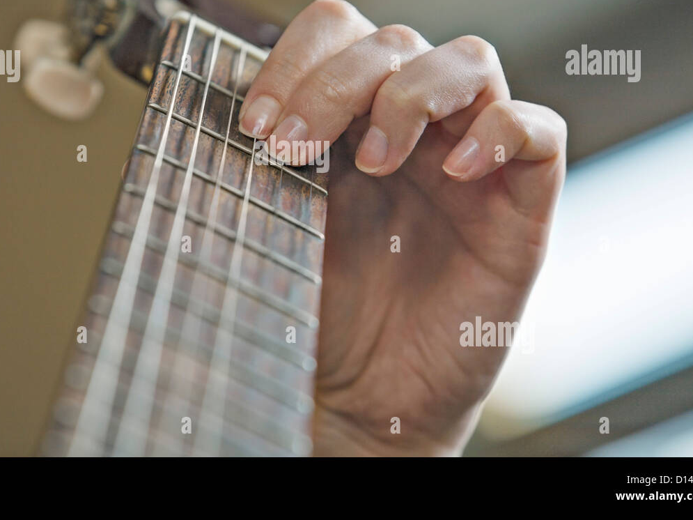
the wooden fretboard at pixel [198, 278]_width - 6.4 centimeters.
farther from lens, the guitar headstock at pixel [118, 28] or the guitar string at pixel [122, 308] - The guitar headstock.
the guitar string at pixel [122, 308] to the wooden fretboard at pixel [198, 278] dist - 3.4 centimeters.
